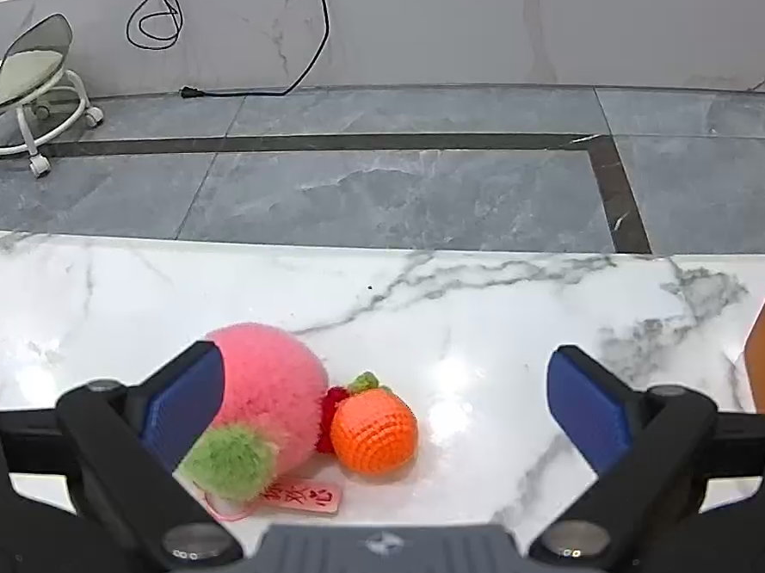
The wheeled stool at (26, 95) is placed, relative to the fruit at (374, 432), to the left in this shot.
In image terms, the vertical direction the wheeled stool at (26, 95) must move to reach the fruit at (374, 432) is down.
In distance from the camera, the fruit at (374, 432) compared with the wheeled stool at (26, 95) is closer.
